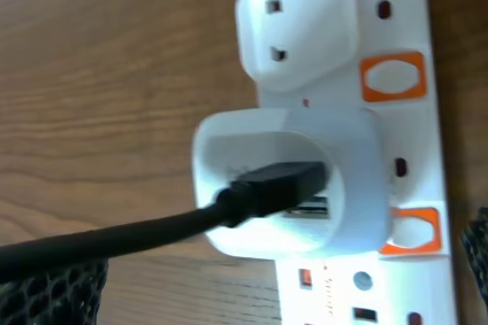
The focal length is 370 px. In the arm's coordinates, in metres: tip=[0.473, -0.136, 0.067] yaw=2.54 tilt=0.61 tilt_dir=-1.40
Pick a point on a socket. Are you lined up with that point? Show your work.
Socket: pixel (411, 144)
Where the gripper would land, going straight down: (294, 235)
Error right in the image ≈ 0.029 m
Error up in the image ≈ 0.025 m
Image right, in the arm's axes = (cos(yaw), sin(yaw)) = (cos(2.54), sin(2.54)) = (-0.824, 0.566)
Image up, in the arm's axes = (-sin(yaw), cos(yaw)) = (-0.566, -0.824)
Move = error right × image right + error up × image up = 0.029 × (-0.824, 0.566) + 0.025 × (-0.566, -0.824) = (-0.038, -0.004) m
Target = tip + move = (0.473, -0.136) + (-0.038, -0.004) = (0.435, -0.140) m
Distance to move = √((-0.038)² + (-0.004)²) = 0.038 m
Lined up (within 0.02 m)? 0.038 ≥ 0.02, so no
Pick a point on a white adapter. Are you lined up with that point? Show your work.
White adapter: pixel (360, 188)
Where the gripper would land, going straight down: (294, 235)
Error right in the image ≈ 0.019 m
Error up in the image ≈ 0.014 m
Image right, in the arm's axes = (cos(yaw), sin(yaw)) = (cos(2.54), sin(2.54)) = (-0.824, 0.566)
Image up, in the arm's axes = (-sin(yaw), cos(yaw)) = (-0.566, -0.824)
Move = error right × image right + error up × image up = 0.019 × (-0.824, 0.566) + 0.014 × (-0.566, -0.824) = (-0.024, -0.001) m
Target = tip + move = (0.473, -0.136) + (-0.024, -0.001) = (0.449, -0.137) m
Distance to move = √((-0.024)² + (-0.001)²) = 0.024 m
Lined up (within 0.02 m)? 0.024 ≥ 0.02, so no
